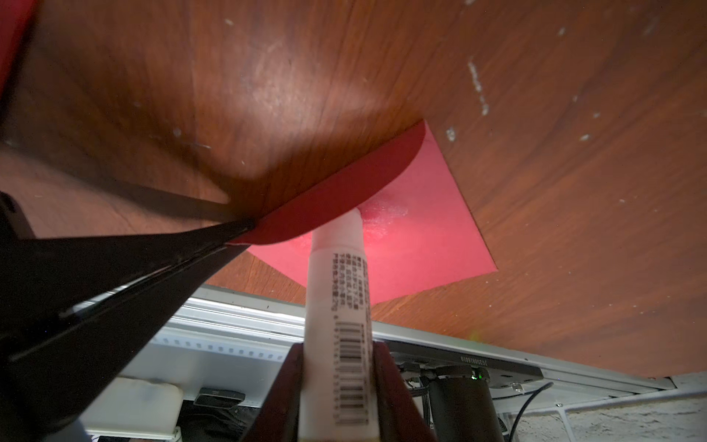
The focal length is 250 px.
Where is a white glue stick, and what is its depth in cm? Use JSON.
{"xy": [337, 398], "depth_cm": 6.9}
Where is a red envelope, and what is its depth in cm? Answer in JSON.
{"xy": [425, 247], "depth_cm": 13.4}
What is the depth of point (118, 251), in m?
0.077
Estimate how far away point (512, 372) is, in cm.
26.7
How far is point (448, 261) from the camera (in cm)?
14.2
